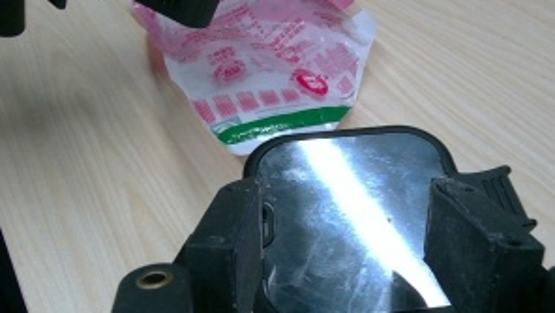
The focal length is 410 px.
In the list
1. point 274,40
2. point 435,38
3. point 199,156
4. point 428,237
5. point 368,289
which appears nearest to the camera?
point 428,237

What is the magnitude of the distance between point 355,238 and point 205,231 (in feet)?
0.214

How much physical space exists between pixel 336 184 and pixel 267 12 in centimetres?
20.1

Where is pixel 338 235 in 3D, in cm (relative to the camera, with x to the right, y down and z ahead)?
(2.0, 2.5, 12.9)

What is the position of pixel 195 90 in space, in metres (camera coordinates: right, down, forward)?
(-0.048, -0.039, 0.254)

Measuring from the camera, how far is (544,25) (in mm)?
328

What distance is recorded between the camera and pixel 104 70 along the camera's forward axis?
1.035 feet

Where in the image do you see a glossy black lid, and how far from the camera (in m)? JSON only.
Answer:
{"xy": [345, 227], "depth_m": 0.130}

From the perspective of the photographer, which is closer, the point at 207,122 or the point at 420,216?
the point at 420,216

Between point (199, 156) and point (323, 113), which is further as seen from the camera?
point (199, 156)

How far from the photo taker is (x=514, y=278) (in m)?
0.066

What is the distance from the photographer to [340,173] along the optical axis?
0.470 feet

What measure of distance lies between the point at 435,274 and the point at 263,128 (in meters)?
0.139

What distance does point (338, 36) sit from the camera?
27.9 centimetres

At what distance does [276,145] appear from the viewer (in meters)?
0.152

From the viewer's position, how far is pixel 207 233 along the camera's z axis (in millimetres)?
76

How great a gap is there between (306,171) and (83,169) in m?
0.171

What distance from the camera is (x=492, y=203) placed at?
0.081 metres
